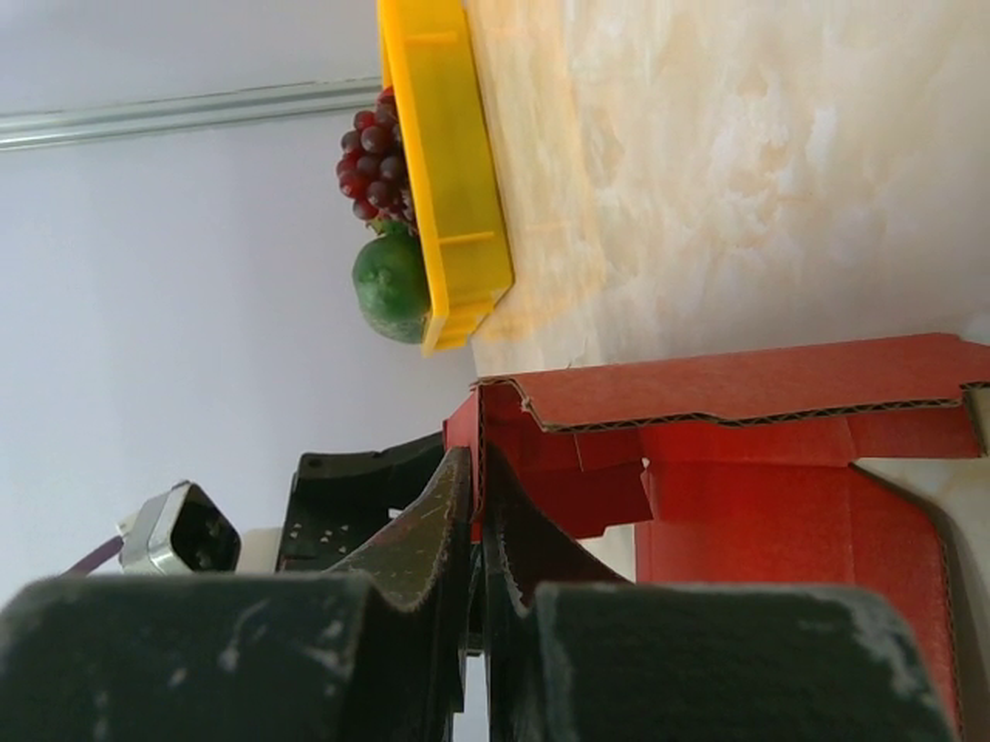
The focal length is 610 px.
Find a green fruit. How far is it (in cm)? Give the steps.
Location: (390, 271)
Edge pixels: (357, 297), (427, 284)
Apparent size = √((427 − 357)² + (297 − 284)²) = 71 px
True size ≈ 5.2 cm
Distance from the camera = focal length × true size ÷ apparent size = 610 × 5.2 ÷ 71 = 44.7 cm
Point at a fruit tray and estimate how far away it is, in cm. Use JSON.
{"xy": [427, 57], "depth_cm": 43.1}
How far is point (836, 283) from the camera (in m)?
0.125
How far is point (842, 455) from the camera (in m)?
0.130
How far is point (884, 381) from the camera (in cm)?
9.8
